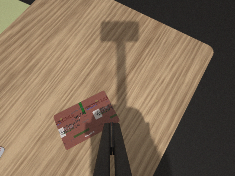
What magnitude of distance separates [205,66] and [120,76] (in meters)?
0.14

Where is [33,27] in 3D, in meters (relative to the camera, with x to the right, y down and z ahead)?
(-0.159, -0.114, 0.252)

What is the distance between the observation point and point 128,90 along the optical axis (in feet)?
0.71

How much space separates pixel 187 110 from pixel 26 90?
33.21 inches

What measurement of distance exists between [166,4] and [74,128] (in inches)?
47.57

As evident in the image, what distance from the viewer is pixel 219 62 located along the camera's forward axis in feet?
3.05

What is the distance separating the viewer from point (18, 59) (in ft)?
0.76

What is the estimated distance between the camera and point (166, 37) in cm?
24.7

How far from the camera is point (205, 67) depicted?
0.23 metres

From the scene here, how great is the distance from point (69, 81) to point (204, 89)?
35.43 inches

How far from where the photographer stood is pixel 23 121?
0.659 feet

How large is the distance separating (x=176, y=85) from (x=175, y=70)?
0.083 ft

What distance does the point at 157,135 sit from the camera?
7.79 inches

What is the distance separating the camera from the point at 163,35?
24.8 cm

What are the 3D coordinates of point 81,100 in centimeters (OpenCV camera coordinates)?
(-5.7, 1.9, 21.2)

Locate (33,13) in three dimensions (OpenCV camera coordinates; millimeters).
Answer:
(-164, -144, 261)

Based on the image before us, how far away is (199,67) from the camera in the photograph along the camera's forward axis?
0.755ft
